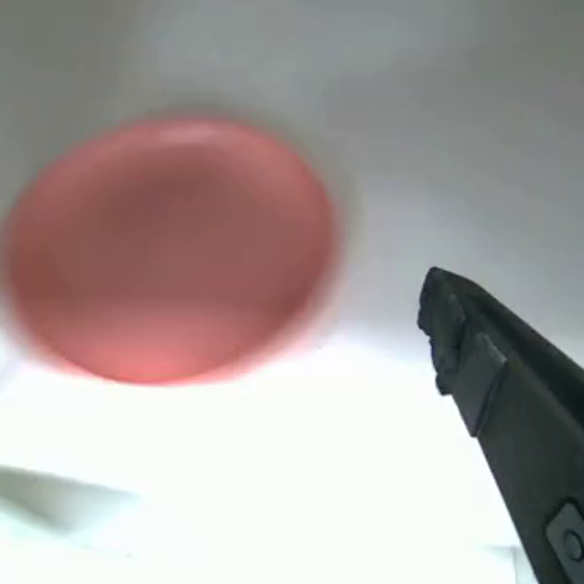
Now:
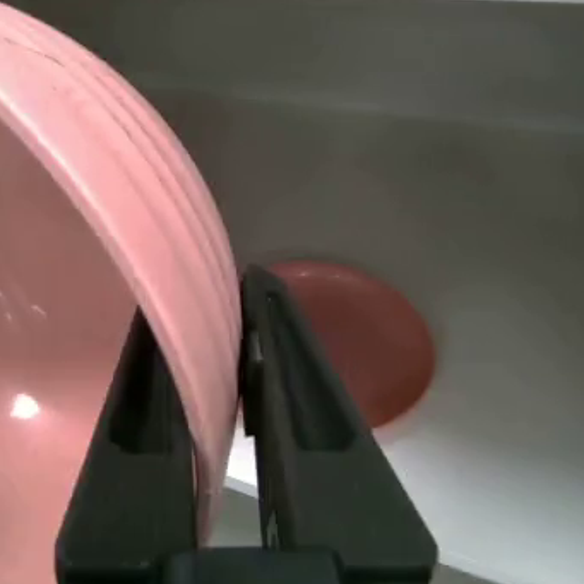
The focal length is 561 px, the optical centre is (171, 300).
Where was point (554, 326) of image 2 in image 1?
[422, 136]
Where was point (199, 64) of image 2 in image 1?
out of view
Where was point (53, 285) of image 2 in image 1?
out of view
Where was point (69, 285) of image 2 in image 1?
out of view
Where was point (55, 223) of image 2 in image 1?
out of view
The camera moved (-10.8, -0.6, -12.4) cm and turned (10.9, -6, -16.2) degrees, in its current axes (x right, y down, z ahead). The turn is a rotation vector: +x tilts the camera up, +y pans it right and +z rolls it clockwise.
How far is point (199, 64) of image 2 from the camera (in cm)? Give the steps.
In image 1: out of view, so can't triangulate
Estimated depth ~ 68.5 cm
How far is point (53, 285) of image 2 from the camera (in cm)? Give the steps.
In image 1: out of view, so can't triangulate
Estimated depth ~ 15.1 cm
